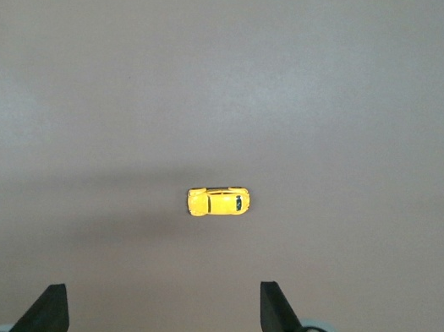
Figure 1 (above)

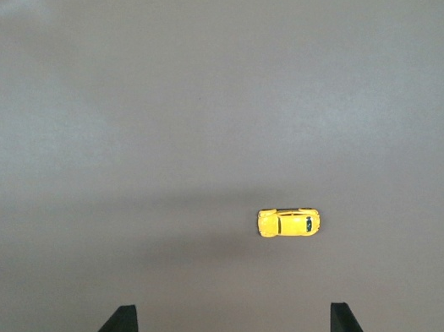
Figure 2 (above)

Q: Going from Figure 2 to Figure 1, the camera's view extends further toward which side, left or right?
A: Right
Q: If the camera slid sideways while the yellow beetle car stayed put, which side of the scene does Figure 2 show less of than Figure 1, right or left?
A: Right
